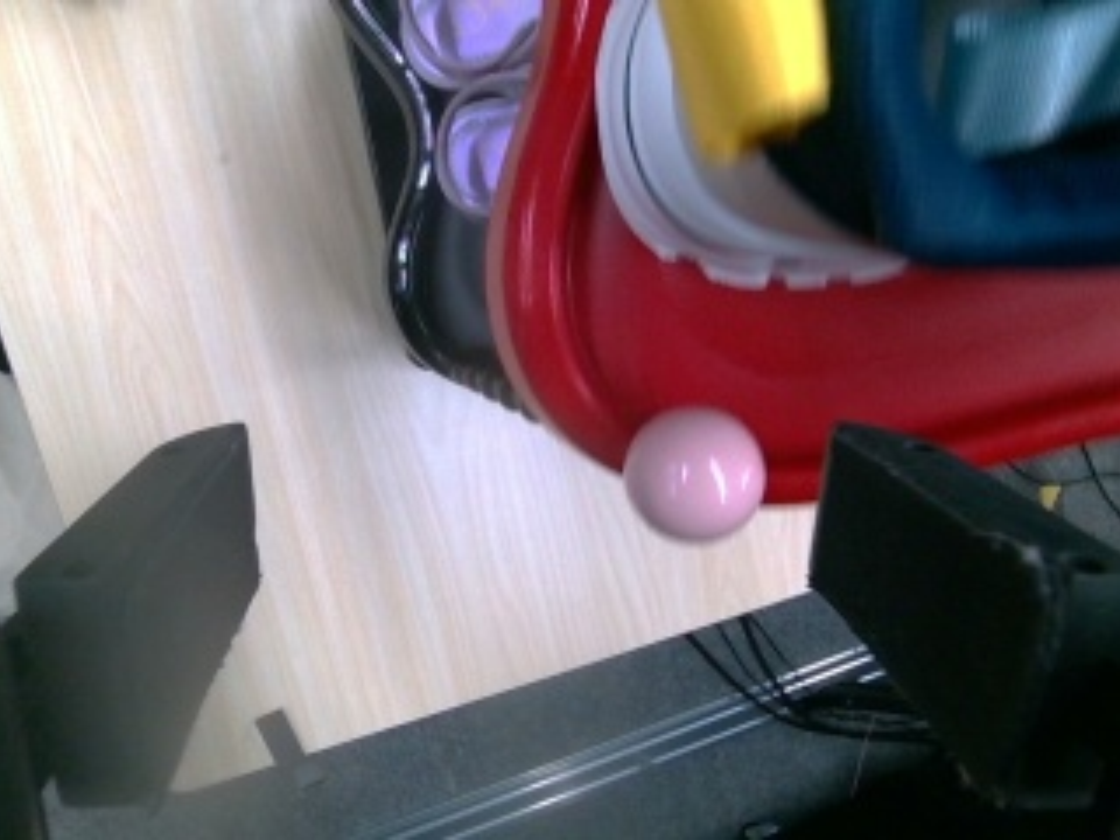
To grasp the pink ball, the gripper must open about 3 centimetres.
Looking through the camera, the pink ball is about 17 centimetres away.
